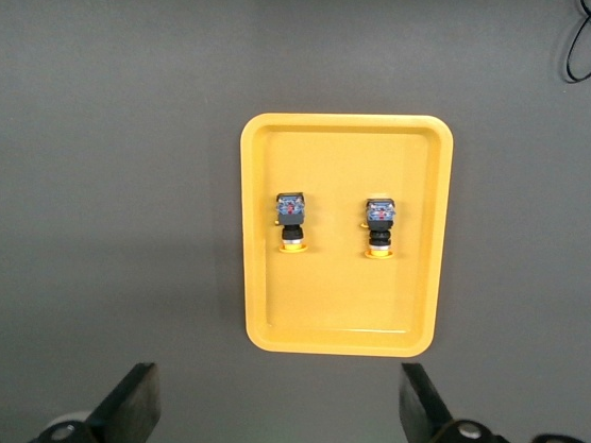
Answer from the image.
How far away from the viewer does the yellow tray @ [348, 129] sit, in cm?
That's 53 centimetres.
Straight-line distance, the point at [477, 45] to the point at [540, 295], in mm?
Best guess: 351 millimetres.
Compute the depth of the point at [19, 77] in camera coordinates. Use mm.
It's 562 millimetres away.
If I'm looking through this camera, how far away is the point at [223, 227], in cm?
The depth is 59 centimetres.
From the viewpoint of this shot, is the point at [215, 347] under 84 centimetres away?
Yes
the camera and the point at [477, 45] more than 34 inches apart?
No
